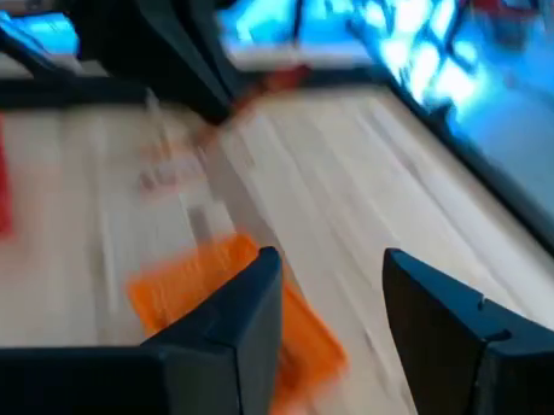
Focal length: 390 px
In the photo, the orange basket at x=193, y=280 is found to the left of the gripper.
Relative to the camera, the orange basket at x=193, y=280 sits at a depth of 35.3 centimetres.
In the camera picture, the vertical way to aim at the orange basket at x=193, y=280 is down.
